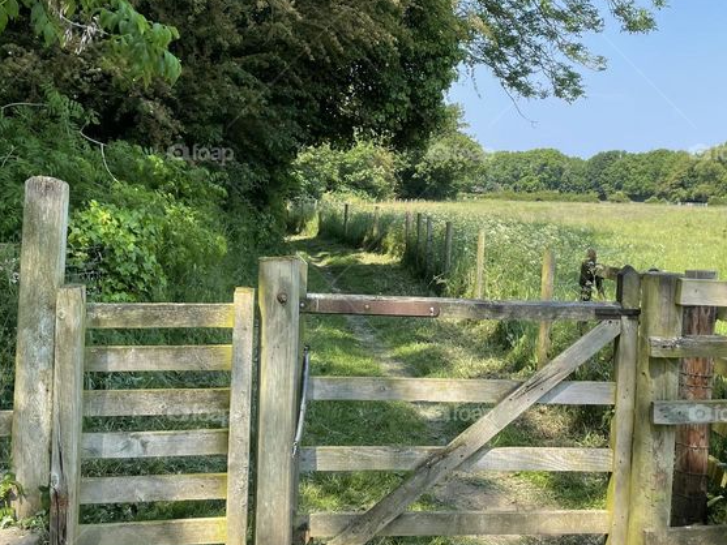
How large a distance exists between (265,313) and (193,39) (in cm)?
948

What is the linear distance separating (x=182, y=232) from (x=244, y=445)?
15.9ft

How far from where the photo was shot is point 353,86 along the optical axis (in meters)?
16.6

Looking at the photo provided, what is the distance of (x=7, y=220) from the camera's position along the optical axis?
672 centimetres

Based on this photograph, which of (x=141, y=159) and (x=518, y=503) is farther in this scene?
(x=141, y=159)

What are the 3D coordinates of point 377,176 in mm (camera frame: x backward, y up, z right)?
(-55941, 7346, 1176)

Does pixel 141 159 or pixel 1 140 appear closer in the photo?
pixel 1 140

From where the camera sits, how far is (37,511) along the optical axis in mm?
3729

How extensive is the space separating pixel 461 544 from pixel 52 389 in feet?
8.71

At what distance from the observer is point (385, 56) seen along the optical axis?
1507cm

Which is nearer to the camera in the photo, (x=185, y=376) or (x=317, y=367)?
(x=185, y=376)

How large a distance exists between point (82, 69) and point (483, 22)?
13651mm

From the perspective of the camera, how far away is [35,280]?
3697 mm

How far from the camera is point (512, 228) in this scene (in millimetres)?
16694

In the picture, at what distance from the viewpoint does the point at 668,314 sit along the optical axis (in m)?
3.76

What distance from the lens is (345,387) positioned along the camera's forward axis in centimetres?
393

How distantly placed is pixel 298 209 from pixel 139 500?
110 ft

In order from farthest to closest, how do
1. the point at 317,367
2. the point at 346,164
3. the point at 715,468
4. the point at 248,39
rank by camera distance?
1. the point at 346,164
2. the point at 248,39
3. the point at 317,367
4. the point at 715,468

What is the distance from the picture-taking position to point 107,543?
3.87 m

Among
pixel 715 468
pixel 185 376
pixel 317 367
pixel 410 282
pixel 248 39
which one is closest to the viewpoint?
pixel 715 468

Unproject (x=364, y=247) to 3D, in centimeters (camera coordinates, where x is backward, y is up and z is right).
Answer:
(-2490, 88, 9)

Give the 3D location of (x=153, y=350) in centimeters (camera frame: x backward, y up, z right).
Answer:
(-382, -38, -103)

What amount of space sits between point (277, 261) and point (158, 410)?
0.96 metres
